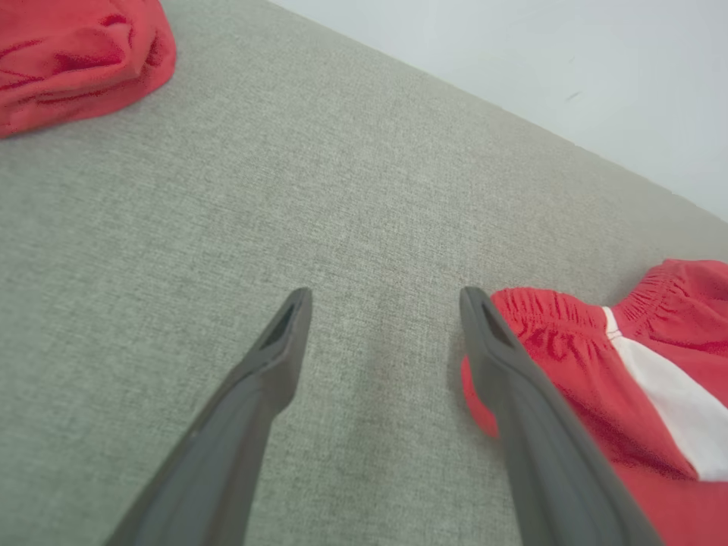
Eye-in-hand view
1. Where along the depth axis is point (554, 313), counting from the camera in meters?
The camera is 0.169 m from point (554, 313).
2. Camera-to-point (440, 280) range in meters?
Close to 0.180 m.
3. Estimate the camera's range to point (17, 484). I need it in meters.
The depth is 0.102 m.
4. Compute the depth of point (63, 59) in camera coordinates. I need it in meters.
0.154 m from the camera.
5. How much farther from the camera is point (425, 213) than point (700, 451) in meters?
0.067 m more distance.
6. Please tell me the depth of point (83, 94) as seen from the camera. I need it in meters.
The camera is 0.166 m from point (83, 94).
